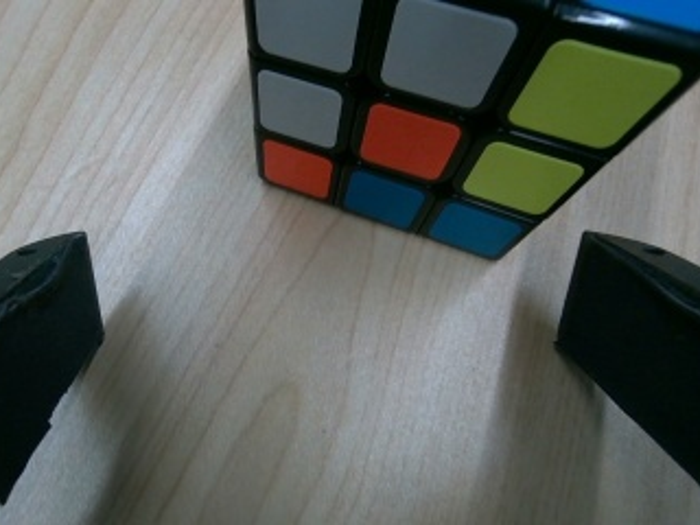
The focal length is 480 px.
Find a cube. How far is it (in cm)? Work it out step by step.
Location: (442, 108)
Edge pixels: (254, 130), (642, 130)
Span in pixels = 642 − 254 = 388 px
True span ≈ 5.6 cm
Distance = focal length × true span / span in pixels = 480 × 5.6 / 388 = 6.9 cm
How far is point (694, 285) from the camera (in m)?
0.063
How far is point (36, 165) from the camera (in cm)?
10.9
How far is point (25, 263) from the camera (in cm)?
7.1
